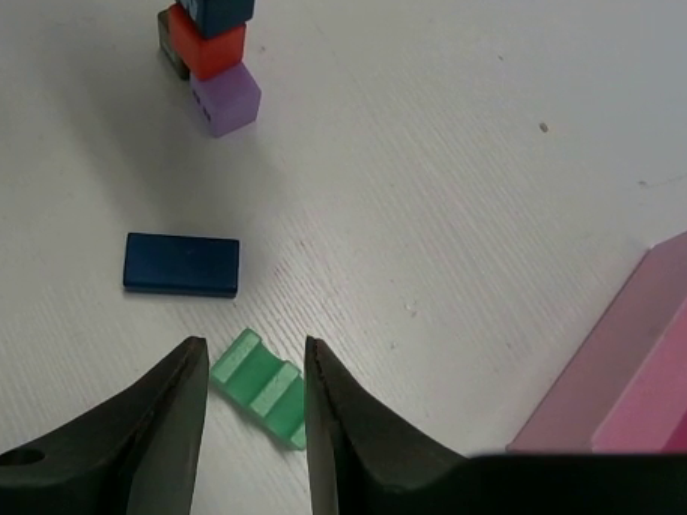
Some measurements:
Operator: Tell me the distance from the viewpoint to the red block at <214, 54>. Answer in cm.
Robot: around 30.6 cm
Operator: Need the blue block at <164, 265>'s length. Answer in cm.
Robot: around 5.9 cm
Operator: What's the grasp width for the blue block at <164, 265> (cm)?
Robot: around 3.0 cm
